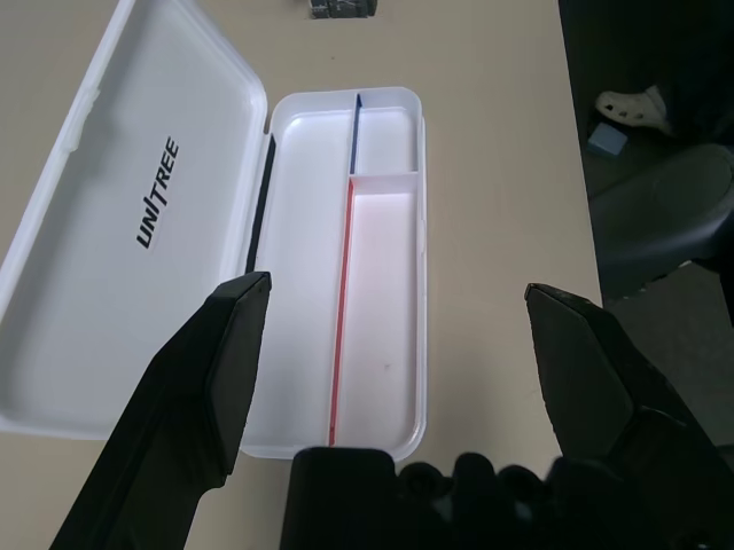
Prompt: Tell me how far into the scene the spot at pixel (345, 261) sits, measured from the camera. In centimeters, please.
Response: ~22.2 cm

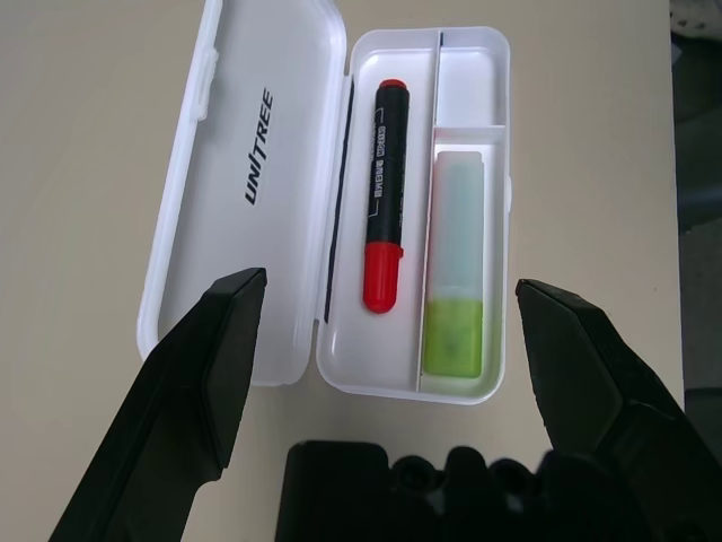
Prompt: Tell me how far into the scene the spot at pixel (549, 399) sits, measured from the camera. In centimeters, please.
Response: ~10.2 cm

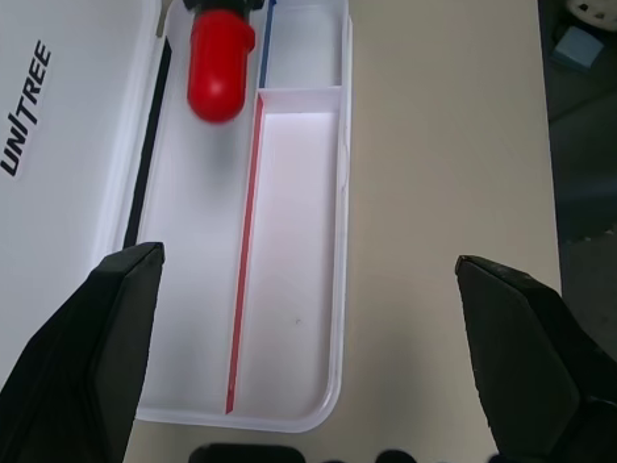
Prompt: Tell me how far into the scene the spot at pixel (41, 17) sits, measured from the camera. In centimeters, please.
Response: ~18.9 cm

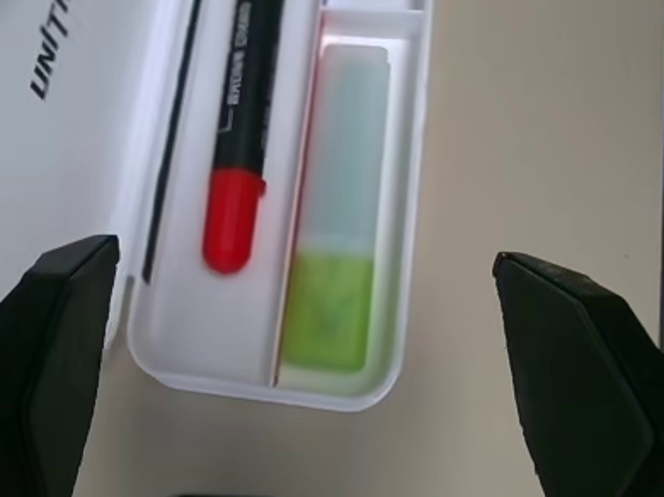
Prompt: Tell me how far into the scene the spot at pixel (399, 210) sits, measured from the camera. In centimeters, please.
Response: ~22.7 cm

